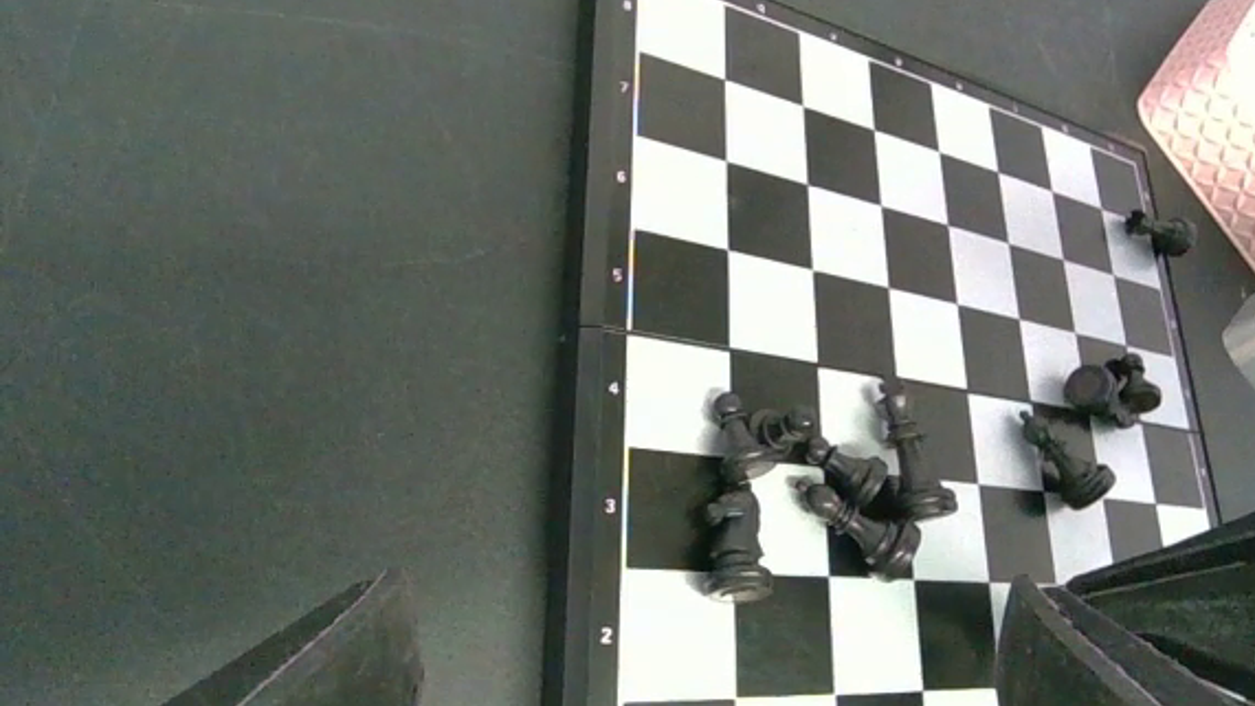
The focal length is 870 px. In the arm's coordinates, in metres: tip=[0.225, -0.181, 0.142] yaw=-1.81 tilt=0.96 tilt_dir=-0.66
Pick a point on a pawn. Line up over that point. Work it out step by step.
Pawn: at (886, 546)
Going straight down, the gripper lands at: (431, 663)
Error right in the image ≈ 0.114 m
Error up in the image ≈ 0.033 m
Image right, in the arm's axes = (cos(yaw), sin(yaw)) = (cos(-1.81), sin(-1.81)) = (-0.237, -0.972)
Image up, in the arm's axes = (-sin(yaw), cos(yaw)) = (0.972, -0.237)
Move = error right × image right + error up × image up = 0.114 × (-0.237, -0.972) + 0.033 × (0.972, -0.237) = (0.005, -0.119) m
New position = tip + move = (0.225, -0.181) + (0.005, -0.119) = (0.230, -0.300) m
Distance to move = √(0.005² + (-0.119)²) = 0.119 m
Lined up before moving (within 0.02 m)? 0.119 ≥ 0.02, so no
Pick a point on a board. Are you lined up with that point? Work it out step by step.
Board: at (818, 216)
Going straight down, the gripper lands at: (431, 663)
Error right in the image ≈ 0.104 m
Error up in the image ≈ 0.142 m
Image right, in the arm's axes = (cos(yaw), sin(yaw)) = (cos(-1.81), sin(-1.81)) = (-0.237, -0.972)
Image up, in the arm's axes = (-sin(yaw), cos(yaw)) = (0.972, -0.237)
Move = error right × image right + error up × image up = 0.104 × (-0.237, -0.972) + 0.142 × (0.972, -0.237) = (0.113, -0.135) m
New position = tip + move = (0.225, -0.181) + (0.113, -0.135) = (0.338, -0.316) m
Distance to move = √(0.113² + (-0.135)²) = 0.176 m
Lined up (within 0.02 m)? 0.176 ≥ 0.02, so no
